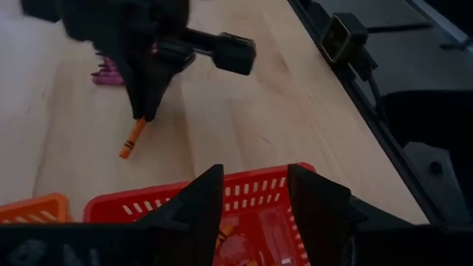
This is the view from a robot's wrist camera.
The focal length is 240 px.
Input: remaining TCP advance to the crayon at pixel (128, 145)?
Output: About 11.2 cm along the axis.
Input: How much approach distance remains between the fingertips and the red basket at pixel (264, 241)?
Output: About 5.8 cm, forward only.
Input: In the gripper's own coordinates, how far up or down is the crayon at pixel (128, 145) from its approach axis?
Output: Move 3.1 cm down.
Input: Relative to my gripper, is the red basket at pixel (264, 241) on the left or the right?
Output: Right for the red basket at pixel (264, 241).
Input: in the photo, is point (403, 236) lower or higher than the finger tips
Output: Point (403, 236) is lower in the photo.
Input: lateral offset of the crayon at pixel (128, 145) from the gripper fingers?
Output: 11.4 cm left.
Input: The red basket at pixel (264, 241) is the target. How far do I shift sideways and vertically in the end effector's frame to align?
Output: Go 1.2 cm right and 9.3 cm down.
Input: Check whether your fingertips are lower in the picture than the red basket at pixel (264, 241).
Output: No.
